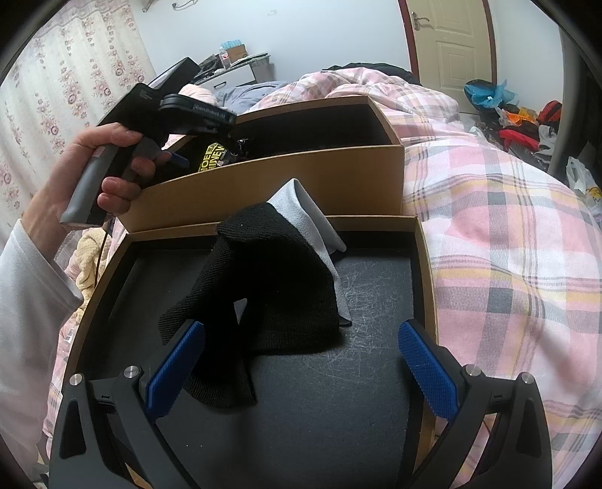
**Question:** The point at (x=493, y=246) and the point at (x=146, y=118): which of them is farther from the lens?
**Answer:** The point at (x=146, y=118)

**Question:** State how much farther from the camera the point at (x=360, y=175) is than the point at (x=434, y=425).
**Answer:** 0.080 metres

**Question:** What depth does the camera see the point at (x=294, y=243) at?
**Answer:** 0.124 metres

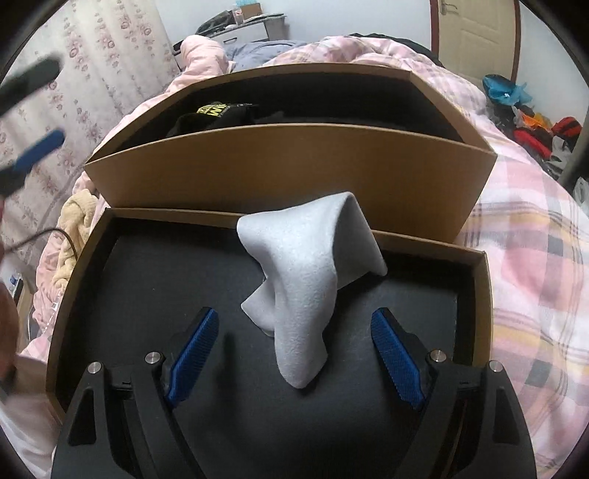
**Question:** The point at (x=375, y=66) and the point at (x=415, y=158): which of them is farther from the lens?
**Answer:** The point at (x=375, y=66)

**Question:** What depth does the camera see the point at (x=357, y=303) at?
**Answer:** 0.124 metres

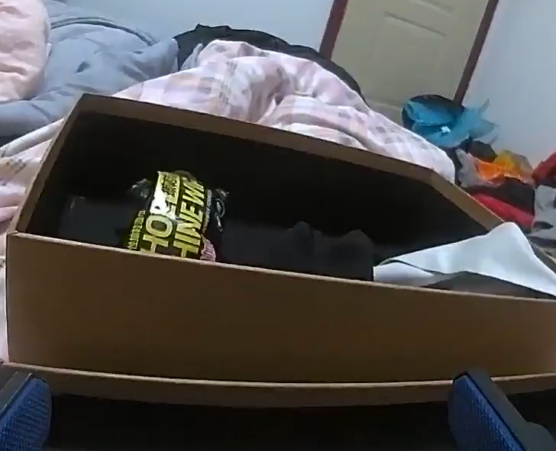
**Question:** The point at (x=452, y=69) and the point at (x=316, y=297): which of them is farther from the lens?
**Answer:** The point at (x=452, y=69)

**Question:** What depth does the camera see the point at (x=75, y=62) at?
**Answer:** 0.539 metres

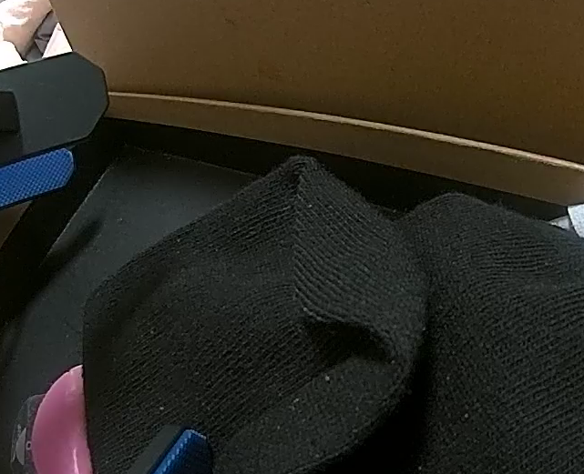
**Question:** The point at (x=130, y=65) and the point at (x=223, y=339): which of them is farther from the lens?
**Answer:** The point at (x=130, y=65)

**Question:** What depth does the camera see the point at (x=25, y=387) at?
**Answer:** 0.177 metres

